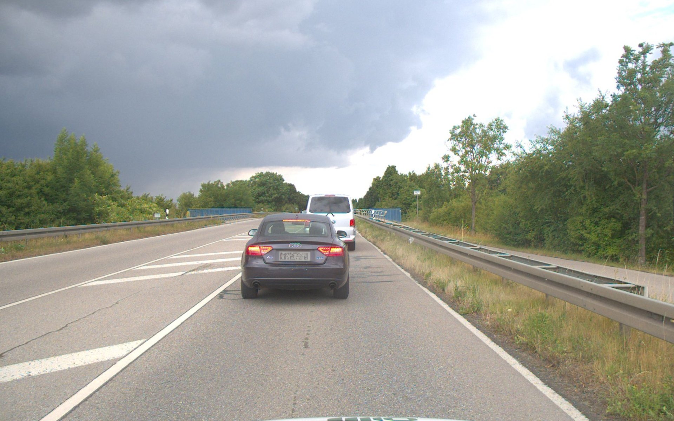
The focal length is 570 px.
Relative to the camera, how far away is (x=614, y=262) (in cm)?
1742

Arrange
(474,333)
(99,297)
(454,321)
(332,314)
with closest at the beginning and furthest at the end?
(474,333), (454,321), (332,314), (99,297)

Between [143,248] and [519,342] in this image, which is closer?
[519,342]

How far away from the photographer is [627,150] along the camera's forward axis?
1604cm

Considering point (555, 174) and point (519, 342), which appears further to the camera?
point (555, 174)

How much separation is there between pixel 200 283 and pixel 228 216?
44.2 m

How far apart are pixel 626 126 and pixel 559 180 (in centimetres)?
445

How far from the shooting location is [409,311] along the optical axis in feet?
28.1

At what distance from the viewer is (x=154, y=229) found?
31135 millimetres

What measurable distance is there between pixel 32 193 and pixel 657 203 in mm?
26179

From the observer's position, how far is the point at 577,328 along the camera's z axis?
6299 mm

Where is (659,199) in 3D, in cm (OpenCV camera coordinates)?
(972, -23, 1736)

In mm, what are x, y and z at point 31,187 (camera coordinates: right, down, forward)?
(-15179, -925, 27653)

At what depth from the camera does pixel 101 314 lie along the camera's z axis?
8107 millimetres

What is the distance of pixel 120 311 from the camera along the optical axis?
8.41 meters

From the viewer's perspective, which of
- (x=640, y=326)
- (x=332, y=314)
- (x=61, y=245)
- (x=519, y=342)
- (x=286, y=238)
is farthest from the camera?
(x=61, y=245)

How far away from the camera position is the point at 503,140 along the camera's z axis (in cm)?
3145

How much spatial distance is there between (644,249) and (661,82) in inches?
184

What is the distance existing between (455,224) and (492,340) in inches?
1160

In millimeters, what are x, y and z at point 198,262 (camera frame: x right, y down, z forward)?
(-4016, 1479, 15797)

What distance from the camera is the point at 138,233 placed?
1106 inches

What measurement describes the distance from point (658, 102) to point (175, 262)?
44.1 ft

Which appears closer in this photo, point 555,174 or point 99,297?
point 99,297
